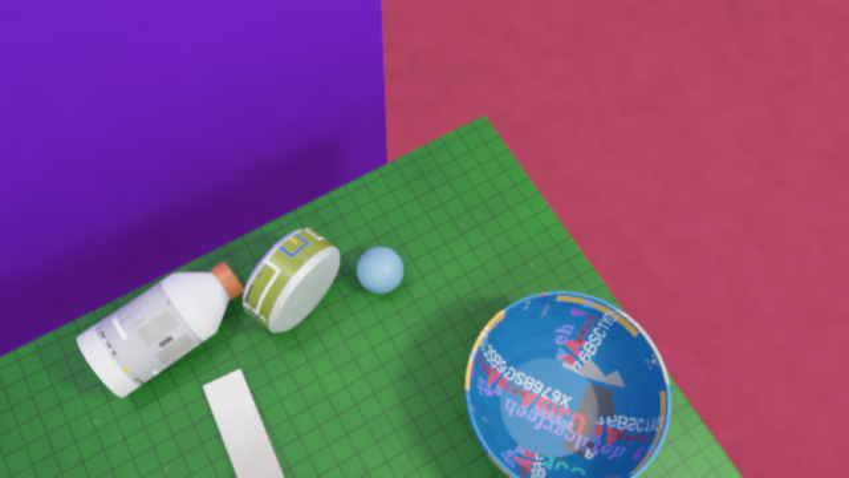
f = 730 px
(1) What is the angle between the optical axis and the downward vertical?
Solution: 23 degrees
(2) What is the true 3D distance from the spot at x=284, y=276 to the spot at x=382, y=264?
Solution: 9 centimeters
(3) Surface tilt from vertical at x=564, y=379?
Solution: 90 degrees
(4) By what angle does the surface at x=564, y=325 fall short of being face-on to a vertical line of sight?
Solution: 61 degrees
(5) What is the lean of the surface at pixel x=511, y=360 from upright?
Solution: 43 degrees
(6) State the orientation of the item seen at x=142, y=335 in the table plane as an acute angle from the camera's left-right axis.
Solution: 39 degrees
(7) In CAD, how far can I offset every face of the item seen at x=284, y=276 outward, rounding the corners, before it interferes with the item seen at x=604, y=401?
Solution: 13 centimeters
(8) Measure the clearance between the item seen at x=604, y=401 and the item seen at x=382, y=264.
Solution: 9 centimeters
